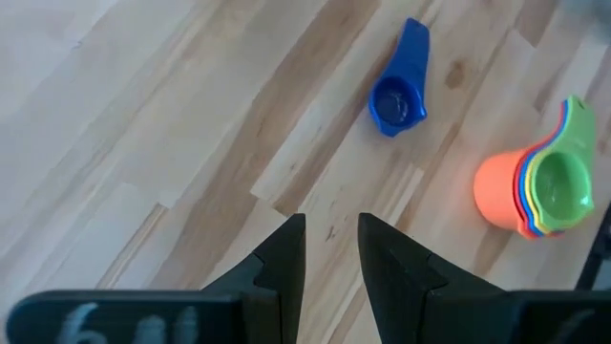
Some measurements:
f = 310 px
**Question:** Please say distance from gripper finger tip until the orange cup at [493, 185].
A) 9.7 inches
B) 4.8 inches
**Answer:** A

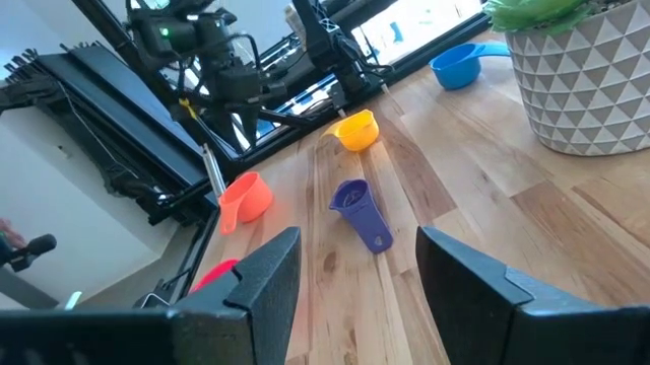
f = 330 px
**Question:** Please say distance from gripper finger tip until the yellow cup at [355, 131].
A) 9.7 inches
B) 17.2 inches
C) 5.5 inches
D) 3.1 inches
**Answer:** B

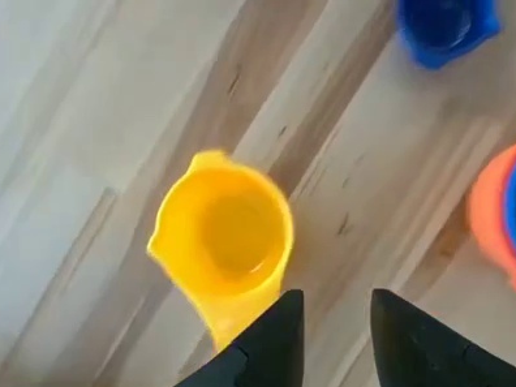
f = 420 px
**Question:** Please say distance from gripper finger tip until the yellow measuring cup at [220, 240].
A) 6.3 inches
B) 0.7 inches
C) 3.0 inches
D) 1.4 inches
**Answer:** A

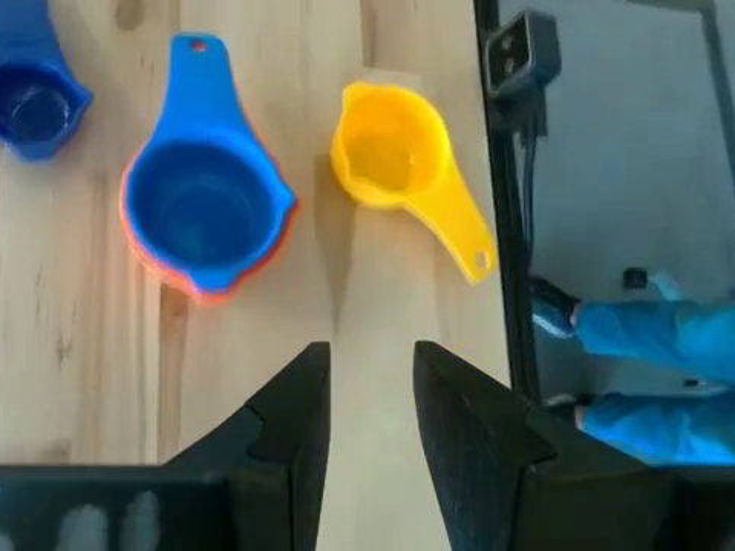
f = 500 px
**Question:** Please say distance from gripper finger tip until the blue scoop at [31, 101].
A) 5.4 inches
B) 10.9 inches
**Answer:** B

